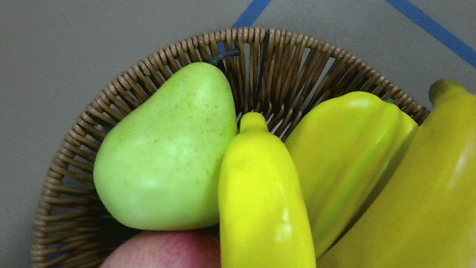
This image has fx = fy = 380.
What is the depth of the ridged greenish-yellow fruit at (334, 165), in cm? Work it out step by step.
True span ≈ 4.8 cm
Opposite edges: (291, 133), (371, 192)
Span in the image = √((371 - 291)² + (192 - 133)²) = 99 px
Depth = focal length · true span / span in the image = 380 · 4.8 / 99 = 18.4 cm
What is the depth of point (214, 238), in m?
0.18
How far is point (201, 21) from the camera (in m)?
0.26
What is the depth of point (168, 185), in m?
0.17
